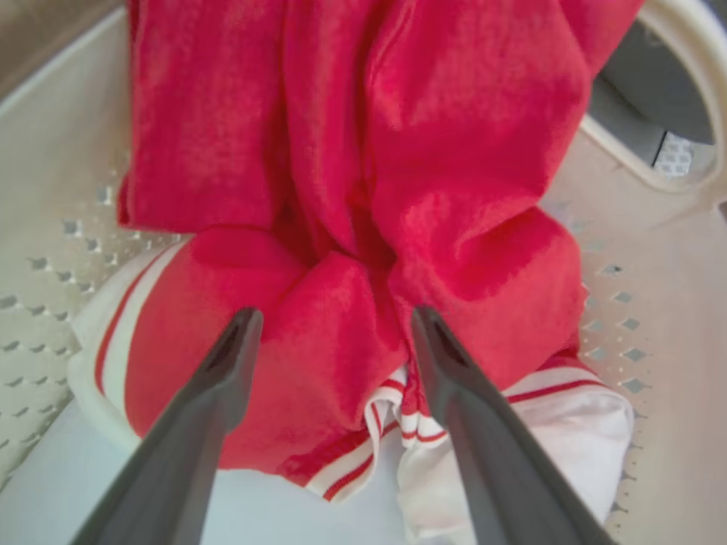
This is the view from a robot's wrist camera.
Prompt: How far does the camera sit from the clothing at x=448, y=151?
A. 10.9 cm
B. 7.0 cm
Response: A. 10.9 cm

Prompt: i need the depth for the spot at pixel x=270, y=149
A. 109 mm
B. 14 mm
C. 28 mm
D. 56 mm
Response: A. 109 mm

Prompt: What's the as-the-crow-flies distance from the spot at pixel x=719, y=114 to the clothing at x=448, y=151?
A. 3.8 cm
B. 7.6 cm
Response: B. 7.6 cm

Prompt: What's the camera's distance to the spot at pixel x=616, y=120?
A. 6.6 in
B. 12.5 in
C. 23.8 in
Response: B. 12.5 in

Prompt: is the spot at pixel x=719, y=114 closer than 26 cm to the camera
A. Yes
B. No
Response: A. Yes

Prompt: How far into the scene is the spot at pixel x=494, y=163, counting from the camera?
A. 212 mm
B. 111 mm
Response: B. 111 mm

